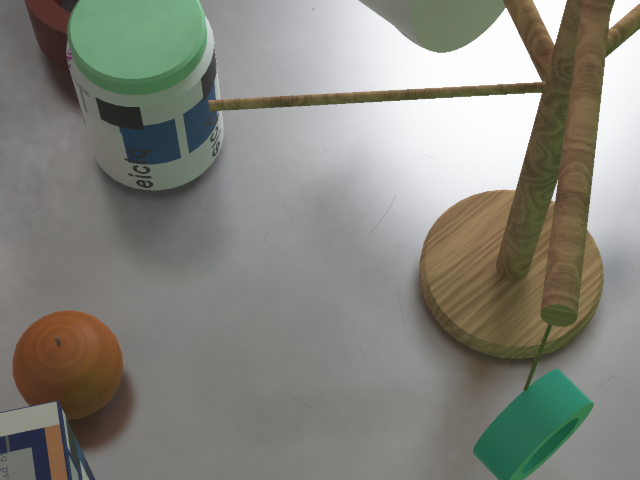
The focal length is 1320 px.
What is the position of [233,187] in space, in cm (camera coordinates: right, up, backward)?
(-5.5, 3.4, -84.2)

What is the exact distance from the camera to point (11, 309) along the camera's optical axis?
0.80 m

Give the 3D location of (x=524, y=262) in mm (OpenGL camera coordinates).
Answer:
(120, -13, -775)

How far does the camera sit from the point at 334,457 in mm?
758

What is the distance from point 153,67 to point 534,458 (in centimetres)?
32.8

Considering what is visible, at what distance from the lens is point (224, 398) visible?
775 mm

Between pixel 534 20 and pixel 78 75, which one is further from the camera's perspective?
pixel 78 75

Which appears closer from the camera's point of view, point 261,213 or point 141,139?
point 141,139

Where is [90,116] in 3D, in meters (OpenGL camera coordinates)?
(-0.136, 0.073, -0.784)

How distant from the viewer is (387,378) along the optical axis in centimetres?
78.1

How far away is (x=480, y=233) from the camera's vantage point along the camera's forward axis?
811 mm

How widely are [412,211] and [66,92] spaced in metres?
0.24

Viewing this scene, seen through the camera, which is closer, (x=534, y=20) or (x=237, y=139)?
(x=534, y=20)

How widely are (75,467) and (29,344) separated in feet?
0.42

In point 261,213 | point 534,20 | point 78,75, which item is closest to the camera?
point 534,20

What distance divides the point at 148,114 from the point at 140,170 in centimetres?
6.3

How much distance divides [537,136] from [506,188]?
0.599ft

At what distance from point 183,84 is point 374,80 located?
0.564ft

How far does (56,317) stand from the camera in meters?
0.74

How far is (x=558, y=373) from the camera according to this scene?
52.4cm

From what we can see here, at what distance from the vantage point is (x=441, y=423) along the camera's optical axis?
768 mm

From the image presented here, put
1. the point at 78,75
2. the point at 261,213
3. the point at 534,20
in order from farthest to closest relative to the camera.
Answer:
the point at 261,213 → the point at 78,75 → the point at 534,20

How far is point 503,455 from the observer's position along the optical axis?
512 millimetres
